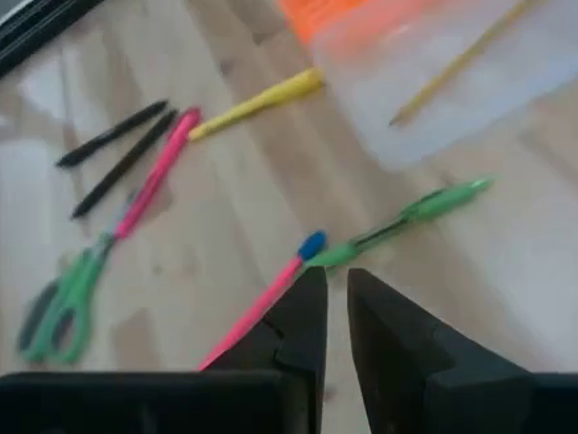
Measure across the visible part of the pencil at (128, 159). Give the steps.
Real size ≈ 14.3 cm
Edges: (73, 218), (175, 111)
Size in the image = √((175 − 73)² + (218 − 111)²) = 148 px
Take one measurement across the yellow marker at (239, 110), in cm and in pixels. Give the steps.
Real size ≈ 13.1 cm
Edges: (189, 132), (321, 75)
Size in the image = √((321 − 189)² + (132 − 75)²) = 144 px
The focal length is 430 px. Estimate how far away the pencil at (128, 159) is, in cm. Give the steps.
Distance = focal length × real size ÷ size in the image = 430 × 14.3 ÷ 148 = 41.5 cm
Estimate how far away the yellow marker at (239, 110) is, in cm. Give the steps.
Distance = focal length × real size ÷ size in the image = 430 × 13.1 ÷ 144 = 39.1 cm
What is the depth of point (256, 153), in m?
0.362
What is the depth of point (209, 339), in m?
0.305
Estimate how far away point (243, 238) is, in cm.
33.1
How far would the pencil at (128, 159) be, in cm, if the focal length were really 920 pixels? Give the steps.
Distance = focal length × real size ÷ size in the image = 920 × 14.3 ÷ 148 = 88.9 cm
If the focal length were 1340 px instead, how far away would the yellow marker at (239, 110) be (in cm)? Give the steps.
Distance = focal length × real size ÷ size in the image = 1340 × 13.1 ÷ 144 = 121.9 cm
